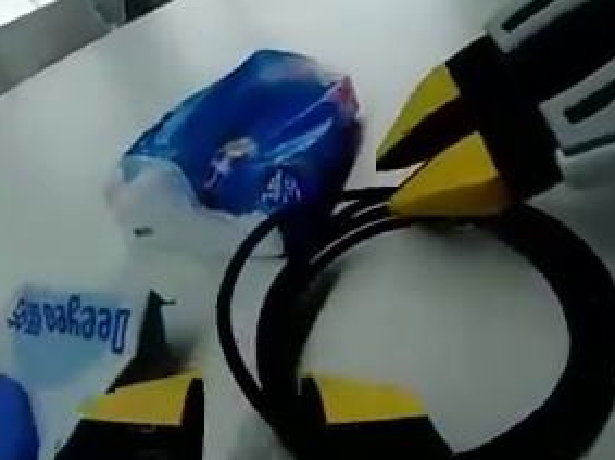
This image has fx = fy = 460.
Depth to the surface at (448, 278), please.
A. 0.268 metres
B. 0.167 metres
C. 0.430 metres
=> B
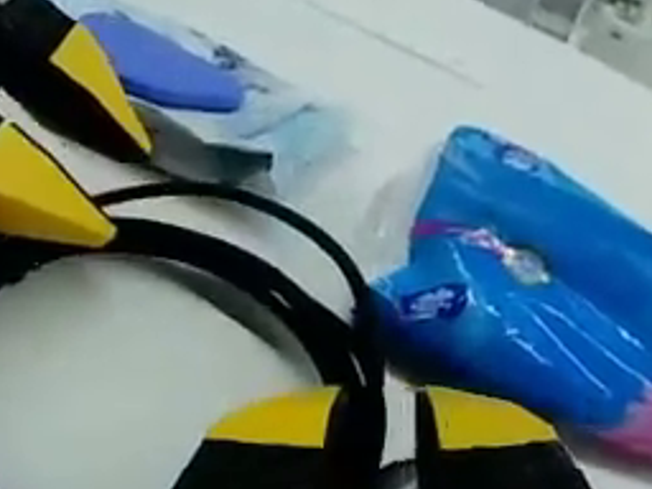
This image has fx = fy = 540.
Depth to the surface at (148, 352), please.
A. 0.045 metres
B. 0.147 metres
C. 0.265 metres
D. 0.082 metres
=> B
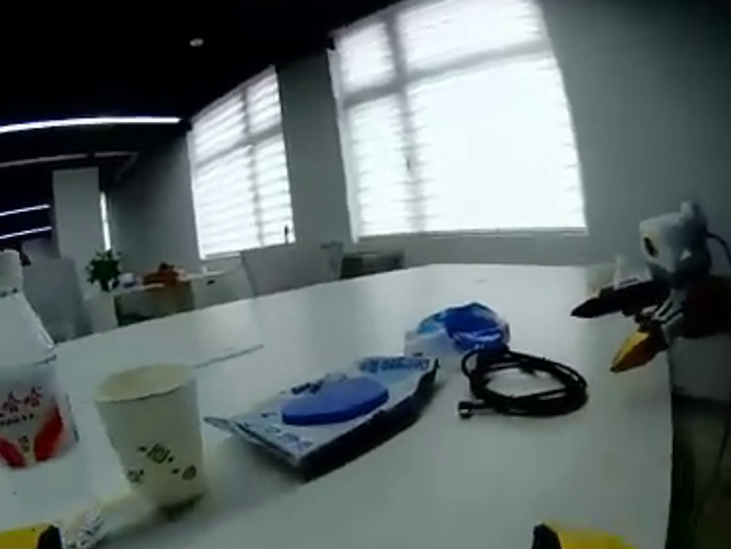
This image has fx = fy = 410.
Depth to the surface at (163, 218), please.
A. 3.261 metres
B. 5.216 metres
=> B
